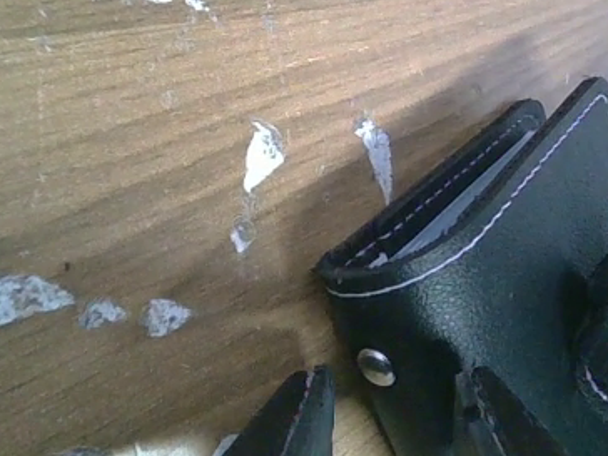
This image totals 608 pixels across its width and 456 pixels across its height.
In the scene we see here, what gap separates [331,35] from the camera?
0.101 m

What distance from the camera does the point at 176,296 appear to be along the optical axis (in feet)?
0.284

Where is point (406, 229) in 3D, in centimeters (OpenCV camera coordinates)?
(1.7, 0.0, 10.8)

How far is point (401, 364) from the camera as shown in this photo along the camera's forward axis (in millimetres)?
95

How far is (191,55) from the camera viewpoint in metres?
0.086

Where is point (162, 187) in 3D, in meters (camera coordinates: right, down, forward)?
(-0.017, -0.005, 0.084)

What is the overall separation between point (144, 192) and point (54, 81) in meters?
0.016

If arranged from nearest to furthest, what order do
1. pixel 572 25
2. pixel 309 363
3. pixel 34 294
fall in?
pixel 34 294, pixel 309 363, pixel 572 25

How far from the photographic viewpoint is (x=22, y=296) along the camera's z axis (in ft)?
0.244

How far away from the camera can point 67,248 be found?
0.253 ft

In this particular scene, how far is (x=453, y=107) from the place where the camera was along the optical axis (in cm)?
12.3

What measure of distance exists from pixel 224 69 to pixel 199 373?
40mm

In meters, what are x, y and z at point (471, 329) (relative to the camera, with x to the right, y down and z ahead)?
(0.025, 0.015, 0.097)

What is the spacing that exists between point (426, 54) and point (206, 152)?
0.166ft

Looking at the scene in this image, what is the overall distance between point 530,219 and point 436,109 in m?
0.028

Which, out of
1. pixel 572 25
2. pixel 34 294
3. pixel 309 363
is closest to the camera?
pixel 34 294

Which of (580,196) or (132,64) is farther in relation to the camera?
(580,196)

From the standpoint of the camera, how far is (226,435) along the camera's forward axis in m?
0.092

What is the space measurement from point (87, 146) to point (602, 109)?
9.6 cm

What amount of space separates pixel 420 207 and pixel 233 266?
0.036m

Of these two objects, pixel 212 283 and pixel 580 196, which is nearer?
pixel 212 283

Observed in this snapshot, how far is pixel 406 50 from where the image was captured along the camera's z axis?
0.113m

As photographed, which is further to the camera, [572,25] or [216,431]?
[572,25]
